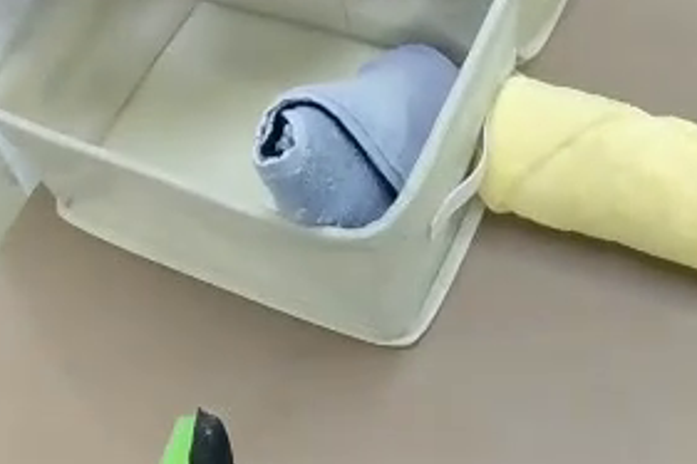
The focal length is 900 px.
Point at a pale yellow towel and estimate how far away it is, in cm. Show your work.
Position in the image: (685, 194)
Opposite edges: (646, 251), (680, 119)
Size in the image = sqrt((680 - 646)**2 + (251 - 119)**2) = 136 px
True size ~ 8.0 cm
Distance from the camera = focal length * true size / size in the image = 900 * 8.0 / 136 = 52.9 cm
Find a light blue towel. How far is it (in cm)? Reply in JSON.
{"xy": [338, 145], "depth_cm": 41.2}
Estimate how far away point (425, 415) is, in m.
0.50
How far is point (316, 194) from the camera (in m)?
0.40
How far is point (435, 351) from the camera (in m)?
0.53
